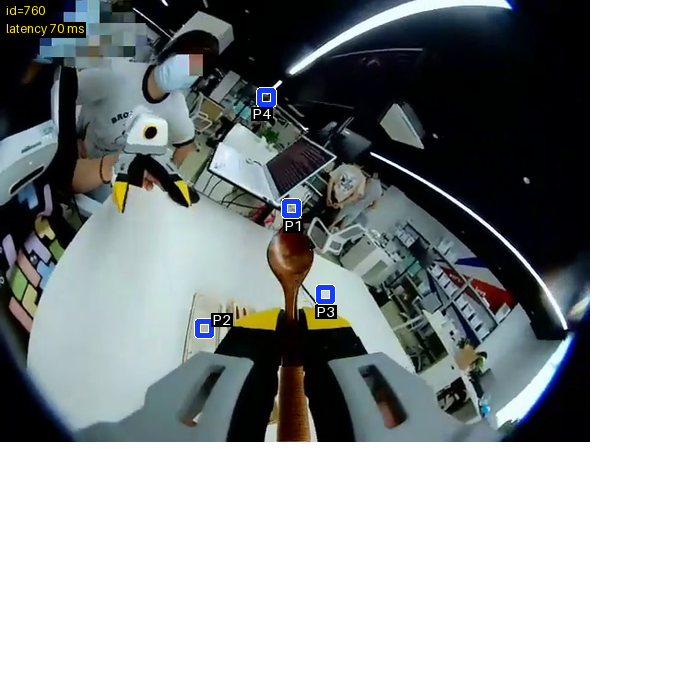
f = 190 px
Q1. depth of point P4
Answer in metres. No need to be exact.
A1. 3.5

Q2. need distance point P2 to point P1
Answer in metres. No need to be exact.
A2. 1.8

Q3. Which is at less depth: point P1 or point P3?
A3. point P3

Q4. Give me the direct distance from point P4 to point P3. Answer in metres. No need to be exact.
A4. 4.0

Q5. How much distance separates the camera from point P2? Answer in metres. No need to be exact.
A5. 0.3

